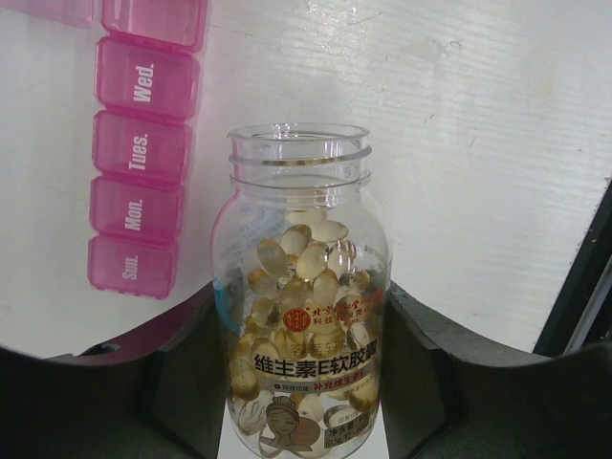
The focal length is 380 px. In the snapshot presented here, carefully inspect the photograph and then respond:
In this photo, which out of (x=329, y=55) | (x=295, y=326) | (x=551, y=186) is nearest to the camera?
(x=295, y=326)

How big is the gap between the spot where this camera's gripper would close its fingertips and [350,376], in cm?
5.8

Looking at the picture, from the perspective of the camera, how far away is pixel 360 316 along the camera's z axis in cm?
9.6

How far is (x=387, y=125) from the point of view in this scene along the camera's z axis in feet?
0.597

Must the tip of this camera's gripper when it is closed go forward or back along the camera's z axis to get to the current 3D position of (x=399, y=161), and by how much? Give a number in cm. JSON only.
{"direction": "forward", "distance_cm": 3.8}

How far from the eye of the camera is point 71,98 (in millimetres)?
173

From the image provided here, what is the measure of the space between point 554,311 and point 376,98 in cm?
16.2

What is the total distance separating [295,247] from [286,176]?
0.056ft

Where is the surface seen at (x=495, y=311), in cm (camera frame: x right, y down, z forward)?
(10.9, 4.4, 21.6)

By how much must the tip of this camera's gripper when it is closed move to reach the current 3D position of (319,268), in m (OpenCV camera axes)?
(0.004, -0.009, -0.058)

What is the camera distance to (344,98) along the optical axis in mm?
178

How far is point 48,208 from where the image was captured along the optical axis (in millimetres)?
188

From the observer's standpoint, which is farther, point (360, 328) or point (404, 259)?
point (404, 259)

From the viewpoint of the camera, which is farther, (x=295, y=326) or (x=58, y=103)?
(x=58, y=103)

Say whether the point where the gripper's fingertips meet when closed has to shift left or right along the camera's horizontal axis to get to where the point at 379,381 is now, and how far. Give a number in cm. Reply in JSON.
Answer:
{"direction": "right", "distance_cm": 2.3}

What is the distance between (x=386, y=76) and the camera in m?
0.175

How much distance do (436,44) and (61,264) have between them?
0.218 meters

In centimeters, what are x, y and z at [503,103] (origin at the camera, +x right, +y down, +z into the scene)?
(9.5, -6.4, 18.1)

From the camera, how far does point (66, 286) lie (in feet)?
0.662

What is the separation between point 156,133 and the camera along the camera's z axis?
0.159 metres

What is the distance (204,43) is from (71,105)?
0.069 m

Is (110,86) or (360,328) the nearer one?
(360,328)

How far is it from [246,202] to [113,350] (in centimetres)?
4.5

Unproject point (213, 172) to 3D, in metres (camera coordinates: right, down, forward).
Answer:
(-0.047, -0.031, 0.186)

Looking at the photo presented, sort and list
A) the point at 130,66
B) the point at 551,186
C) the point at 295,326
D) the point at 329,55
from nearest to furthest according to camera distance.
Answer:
the point at 295,326
the point at 130,66
the point at 329,55
the point at 551,186

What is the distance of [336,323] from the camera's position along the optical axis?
0.092m

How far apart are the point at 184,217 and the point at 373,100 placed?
0.111m
